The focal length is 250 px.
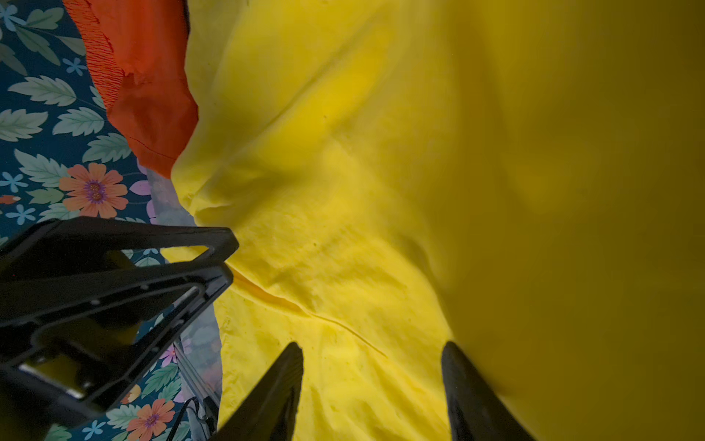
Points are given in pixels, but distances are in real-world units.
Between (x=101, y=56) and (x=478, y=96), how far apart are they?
20.73 inches

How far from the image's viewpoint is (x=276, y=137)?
0.147m

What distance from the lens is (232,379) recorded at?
0.315 m

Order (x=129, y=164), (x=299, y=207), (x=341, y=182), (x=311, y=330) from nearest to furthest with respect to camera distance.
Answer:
(x=341, y=182) < (x=299, y=207) < (x=311, y=330) < (x=129, y=164)

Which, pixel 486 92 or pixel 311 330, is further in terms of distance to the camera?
pixel 311 330

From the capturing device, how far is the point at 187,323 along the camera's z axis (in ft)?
0.416

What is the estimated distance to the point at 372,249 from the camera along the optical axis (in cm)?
12.2

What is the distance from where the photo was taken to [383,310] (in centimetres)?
12.5

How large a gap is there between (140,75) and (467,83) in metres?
0.417

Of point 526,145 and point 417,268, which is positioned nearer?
point 526,145

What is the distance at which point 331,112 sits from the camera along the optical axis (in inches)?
4.91

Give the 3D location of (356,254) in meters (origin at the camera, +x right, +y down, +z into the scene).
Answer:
(-0.006, 0.020, 0.130)

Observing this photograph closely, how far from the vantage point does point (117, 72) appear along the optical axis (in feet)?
1.163

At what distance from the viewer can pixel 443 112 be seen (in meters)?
0.089

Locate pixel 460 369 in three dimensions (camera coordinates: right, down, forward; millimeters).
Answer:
(29, 46, 78)

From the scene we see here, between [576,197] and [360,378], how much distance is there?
5.59 inches

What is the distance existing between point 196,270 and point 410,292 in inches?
4.09

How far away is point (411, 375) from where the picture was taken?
0.393 feet

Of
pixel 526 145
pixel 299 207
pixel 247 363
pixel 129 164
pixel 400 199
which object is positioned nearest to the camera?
pixel 526 145

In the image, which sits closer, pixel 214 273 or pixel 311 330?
pixel 214 273

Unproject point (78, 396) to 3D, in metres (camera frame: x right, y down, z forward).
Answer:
(-0.124, 0.073, 0.105)

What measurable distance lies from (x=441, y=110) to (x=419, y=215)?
0.126 ft

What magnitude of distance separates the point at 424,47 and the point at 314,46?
0.067 m
